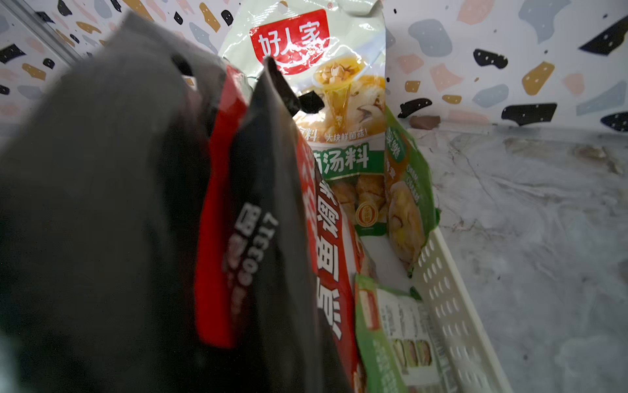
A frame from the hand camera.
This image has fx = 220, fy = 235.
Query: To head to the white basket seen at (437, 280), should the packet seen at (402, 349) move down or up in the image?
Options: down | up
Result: up
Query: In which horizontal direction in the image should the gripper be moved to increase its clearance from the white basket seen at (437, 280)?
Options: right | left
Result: left
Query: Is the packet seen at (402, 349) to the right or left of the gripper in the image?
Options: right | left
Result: right
